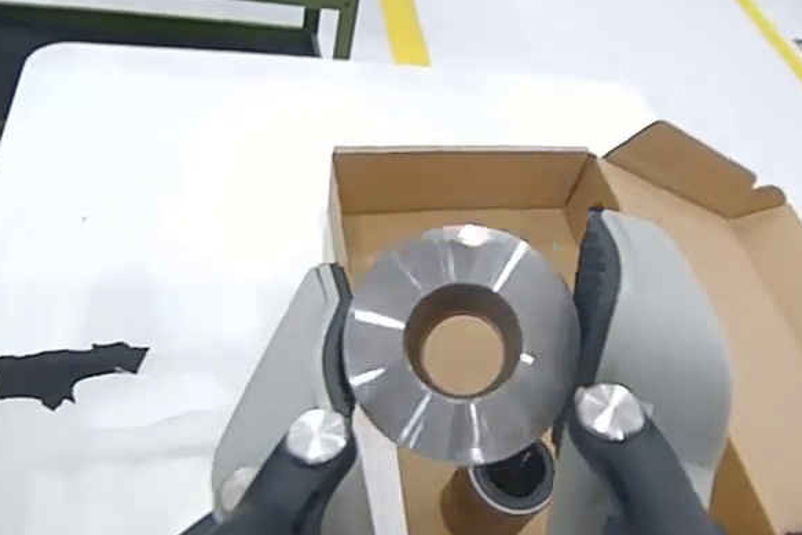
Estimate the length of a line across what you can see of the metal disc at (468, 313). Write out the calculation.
True span: about 4.0 cm
Edge pixels: (433, 458), (490, 228)
Apparent span = sqrt((490 - 433)^2 + (458 - 228)^2) = 237 px
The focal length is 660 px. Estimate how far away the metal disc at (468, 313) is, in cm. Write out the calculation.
Distance from the camera = focal length * true span / apparent span = 660 * 4.0 / 237 = 11.1 cm
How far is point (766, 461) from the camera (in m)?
0.401
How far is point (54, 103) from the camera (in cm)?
51.8
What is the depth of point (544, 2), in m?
1.988
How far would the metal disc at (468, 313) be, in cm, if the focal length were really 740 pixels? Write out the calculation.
Distance from the camera = focal length * true span / apparent span = 740 * 4.0 / 237 = 12.5 cm
